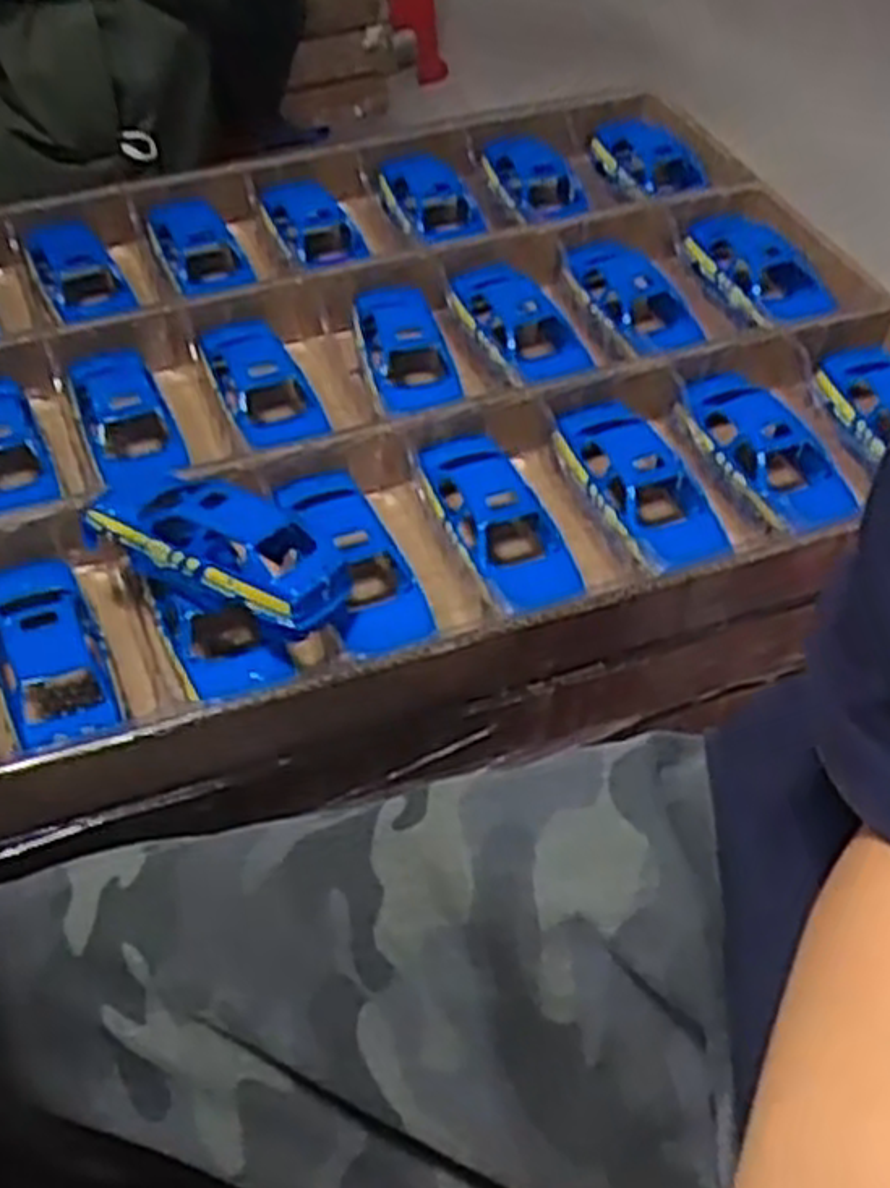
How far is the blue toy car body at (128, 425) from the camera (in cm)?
68.5
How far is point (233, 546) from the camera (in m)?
0.546
